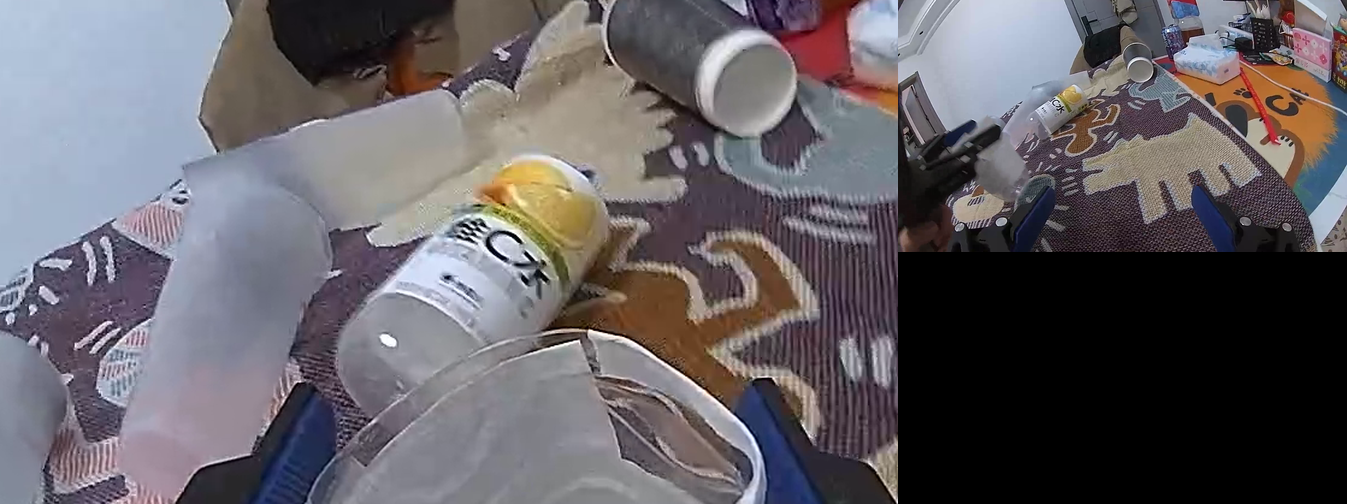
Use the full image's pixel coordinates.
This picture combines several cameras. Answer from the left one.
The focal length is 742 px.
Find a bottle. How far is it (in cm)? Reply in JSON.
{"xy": [482, 276], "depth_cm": 27.8}
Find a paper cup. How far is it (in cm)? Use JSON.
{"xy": [693, 34], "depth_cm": 43.4}
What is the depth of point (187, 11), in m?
1.559
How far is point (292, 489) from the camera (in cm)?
9.6
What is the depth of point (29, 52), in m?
1.412
